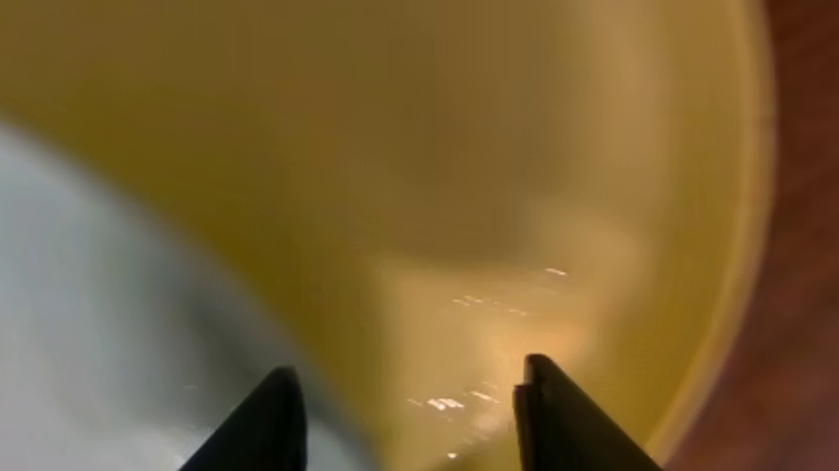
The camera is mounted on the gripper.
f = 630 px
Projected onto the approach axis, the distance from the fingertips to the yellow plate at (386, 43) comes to 0.043 metres.
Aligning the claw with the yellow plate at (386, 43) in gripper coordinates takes 0.002 metres to the left and 0.046 metres up.
